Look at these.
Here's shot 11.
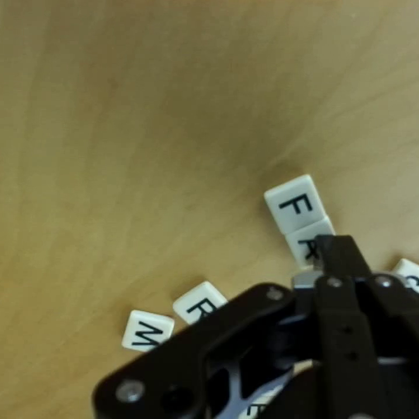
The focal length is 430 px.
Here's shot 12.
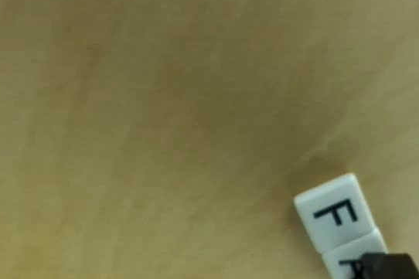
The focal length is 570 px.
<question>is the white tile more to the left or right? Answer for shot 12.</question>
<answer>right</answer>
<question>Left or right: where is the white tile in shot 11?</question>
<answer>right</answer>
